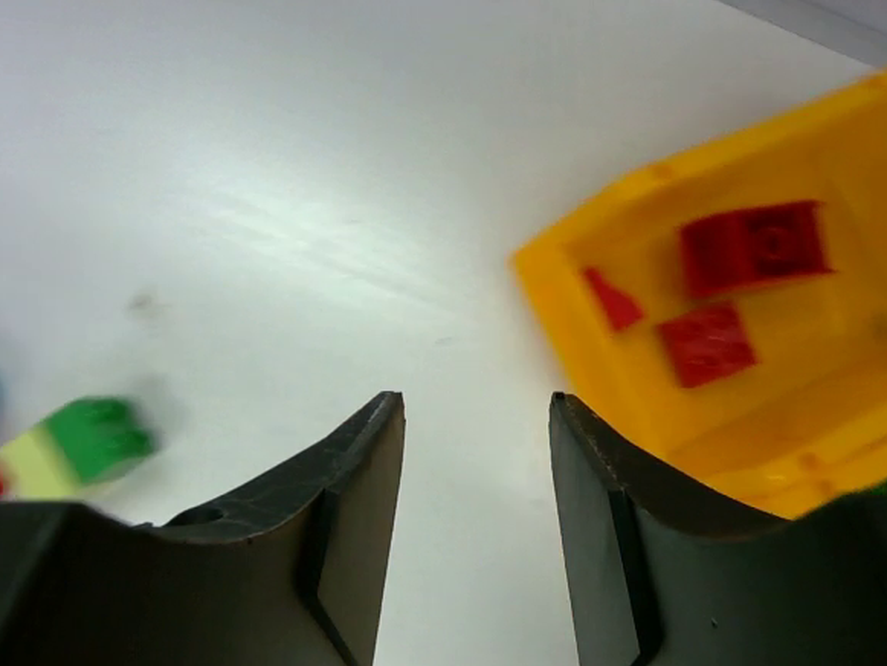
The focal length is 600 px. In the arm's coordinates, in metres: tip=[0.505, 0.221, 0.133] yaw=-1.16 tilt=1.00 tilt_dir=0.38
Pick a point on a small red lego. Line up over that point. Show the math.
Small red lego: at (704, 339)
Spot straight below the gripper: (465, 406)
Error right in the image ≈ 0.101 m
Error up in the image ≈ 0.028 m
Image right, in the arm's axes = (cos(yaw), sin(yaw)) = (cos(-1.16), sin(-1.16)) = (0.399, -0.917)
Image up, in the arm's axes = (-sin(yaw), cos(yaw)) = (0.917, 0.399)
Move = error right · image right + error up · image up = 0.101 · (0.399, -0.917) + 0.028 · (0.917, 0.399) = (0.066, -0.081) m
Goal = tip + move = (0.505, 0.221) + (0.066, -0.081) = (0.571, 0.140) m
Length of the move = √(0.066² + (-0.081)²) = 0.104 m
Lined up to begin with (within 0.02 m)? 0.104 ≥ 0.02, so no
